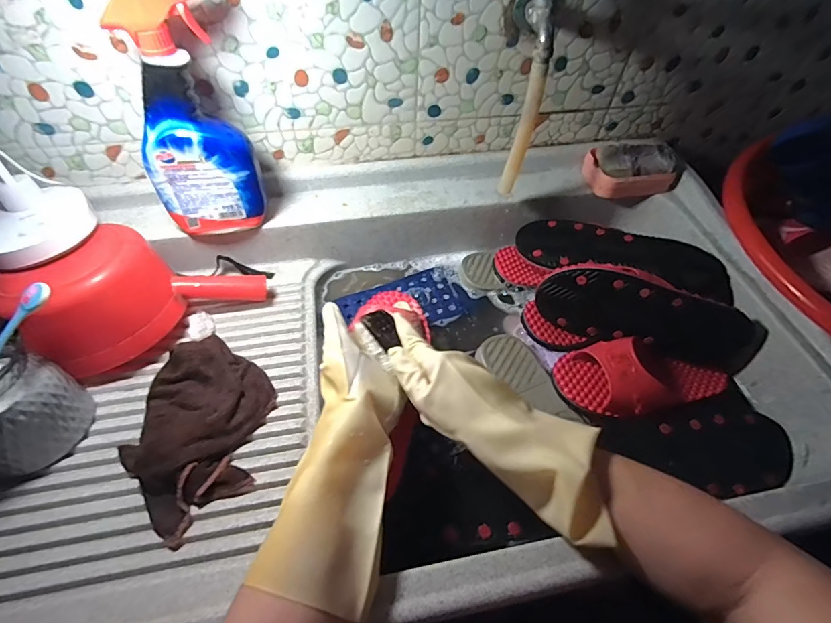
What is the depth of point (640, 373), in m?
0.495
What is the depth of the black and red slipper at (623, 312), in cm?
55.0
